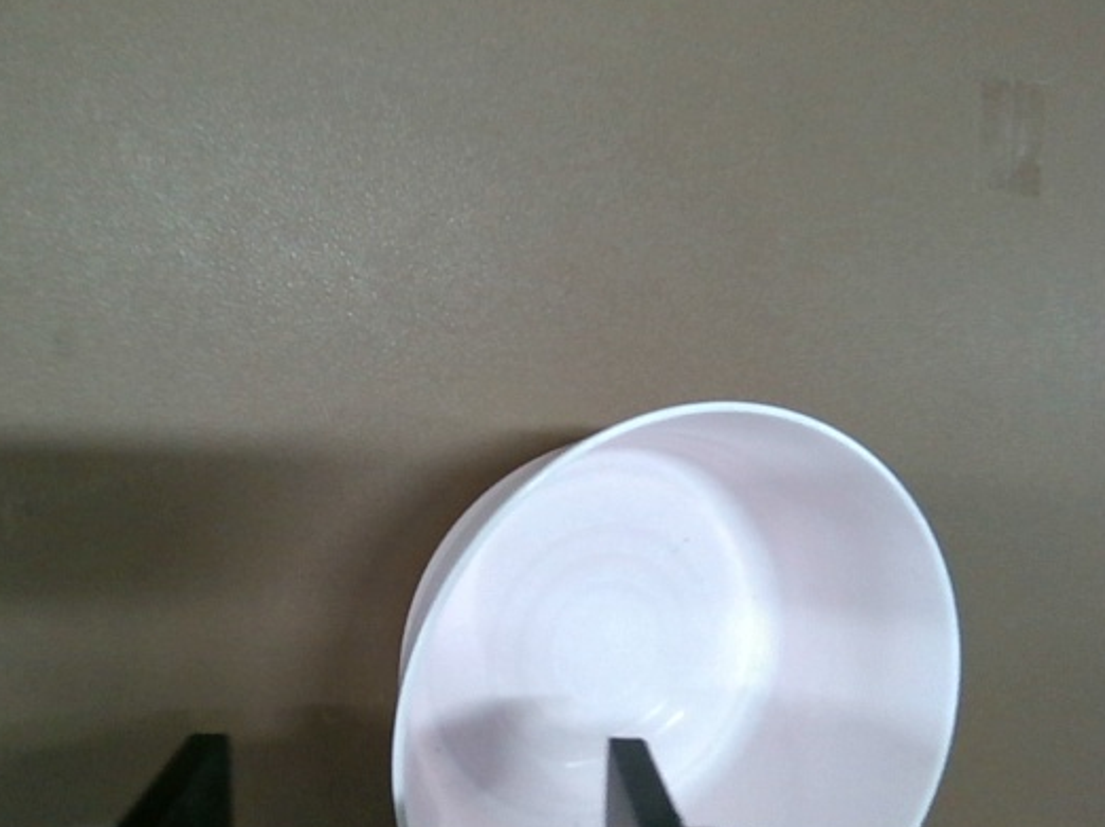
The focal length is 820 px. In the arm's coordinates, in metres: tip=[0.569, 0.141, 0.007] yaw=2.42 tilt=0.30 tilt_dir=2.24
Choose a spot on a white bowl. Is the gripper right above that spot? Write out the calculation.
White bowl: at (705, 580)
Where the gripper would land: (417, 763)
Gap right in the picture ≈ 0.077 m
Gap up in the picture ≈ 0.026 m
Picture right, in the arm's axes = (cos(yaw), sin(yaw)) = (cos(2.42), sin(2.42)) = (-0.751, 0.661)
Picture up, in the arm's axes = (-sin(yaw), cos(yaw)) = (-0.661, -0.751)
Move = gap right · picture right + gap up · picture up = 0.077 · (-0.751, 0.661) + 0.026 · (-0.661, -0.751) = (-0.075, 0.031) m
New position = tip + move = (0.569, 0.141) + (-0.075, 0.031) = (0.494, 0.172) m
Distance to move = √((-0.075)² + 0.031²) = 0.081 m
Lined up (within 0.02 m)? 0.081 ≥ 0.02, so no
